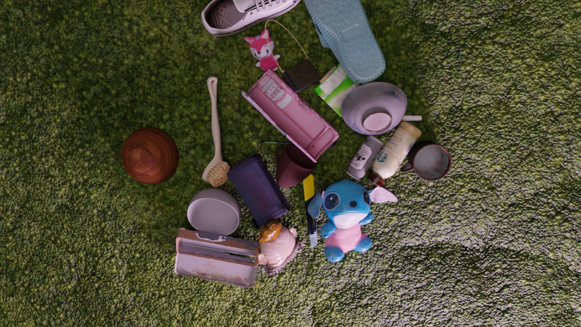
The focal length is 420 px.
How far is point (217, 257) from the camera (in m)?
1.04
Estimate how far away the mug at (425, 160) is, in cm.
97.2
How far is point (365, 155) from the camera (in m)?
0.98
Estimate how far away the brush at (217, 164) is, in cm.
102.3
